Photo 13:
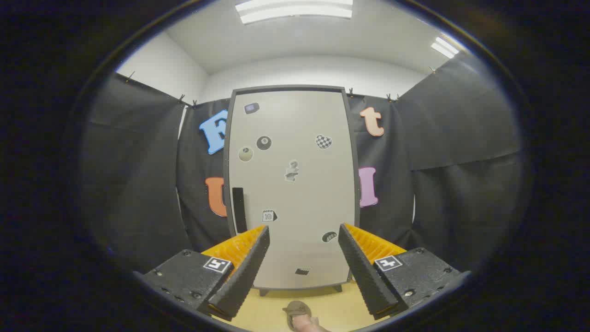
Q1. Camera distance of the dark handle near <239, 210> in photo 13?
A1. It's about 15.7 inches away.

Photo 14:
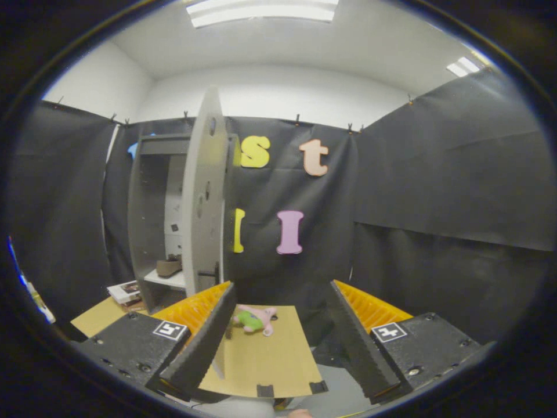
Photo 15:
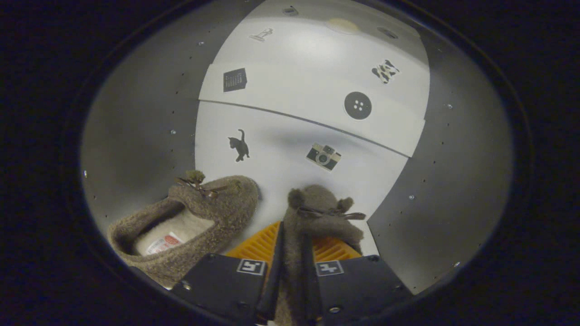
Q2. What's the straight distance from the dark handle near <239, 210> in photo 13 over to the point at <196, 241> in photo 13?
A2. Just about 34.3 inches.

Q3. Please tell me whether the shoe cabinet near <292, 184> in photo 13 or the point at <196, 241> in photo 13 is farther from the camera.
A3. The point at <196, 241> in photo 13, it's more distant.

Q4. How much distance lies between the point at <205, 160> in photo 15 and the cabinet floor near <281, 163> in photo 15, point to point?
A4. Just about 5.4 inches.

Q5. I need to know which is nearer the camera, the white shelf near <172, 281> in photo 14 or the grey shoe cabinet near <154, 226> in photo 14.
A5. Pretty sure it's the white shelf.

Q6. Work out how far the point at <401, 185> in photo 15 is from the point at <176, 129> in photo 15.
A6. 13.5 inches

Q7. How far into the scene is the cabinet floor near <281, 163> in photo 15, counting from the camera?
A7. Somewhere near 8.1 inches.

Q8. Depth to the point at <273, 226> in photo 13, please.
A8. Approximately 16.1 inches.

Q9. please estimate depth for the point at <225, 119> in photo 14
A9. Depth: 43.6 inches.

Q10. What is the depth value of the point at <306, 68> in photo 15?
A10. 5.8 inches.

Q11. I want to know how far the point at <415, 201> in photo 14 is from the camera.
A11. Approximately 25.3 inches.

